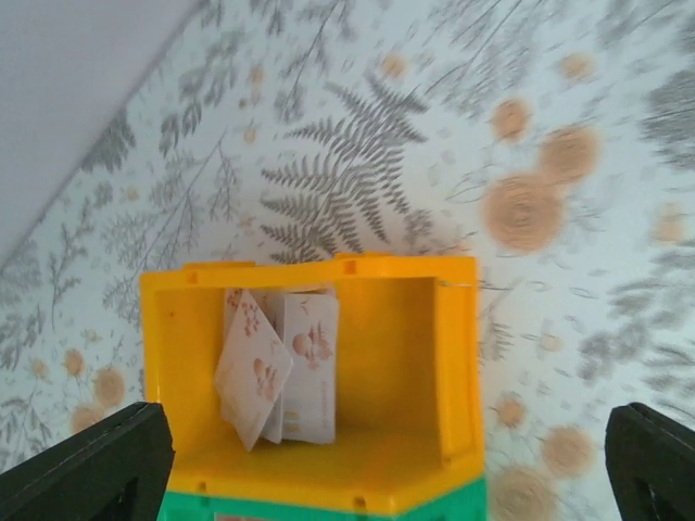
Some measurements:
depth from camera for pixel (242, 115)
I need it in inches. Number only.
13.0
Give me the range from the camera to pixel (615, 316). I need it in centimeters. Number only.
25.5
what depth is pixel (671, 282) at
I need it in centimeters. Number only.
24.4
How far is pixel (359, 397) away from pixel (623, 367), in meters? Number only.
0.158
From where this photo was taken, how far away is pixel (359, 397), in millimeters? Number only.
303
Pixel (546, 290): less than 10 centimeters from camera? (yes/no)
no
